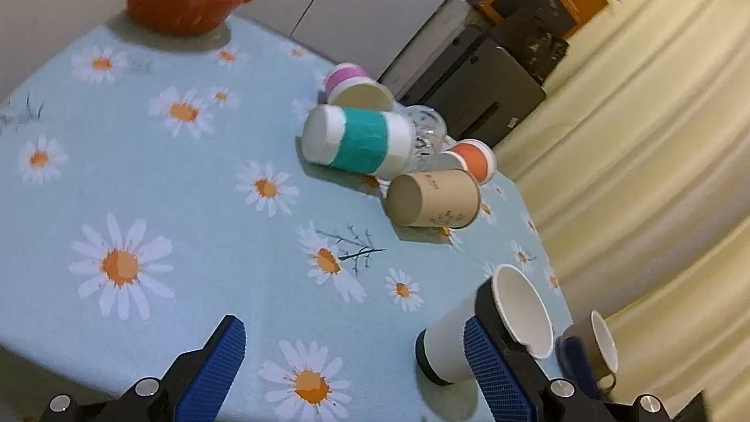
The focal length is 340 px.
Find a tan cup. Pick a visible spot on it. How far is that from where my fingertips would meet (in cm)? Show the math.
Where the fingertips would meet: pixel (356, 320), depth ≈ 13.1 cm
Tan cup: pixel (444, 197), depth ≈ 32.4 cm
Ahead = object depth - fingertip depth = 32.4 - 13.1 = 19.3 cm
Right of the fingertips ≈ 8.6 cm
Down from the fingertips ≈ -6.8 cm
Straight-line distance = sqrt(ahead^2 + right^2 + down^2) = sqrt(19.3^2 + 8.6^2 + (-6.8)^2) = 22.2 cm
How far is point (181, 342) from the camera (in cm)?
15.8
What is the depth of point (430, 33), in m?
1.38
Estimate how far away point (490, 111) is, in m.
1.22
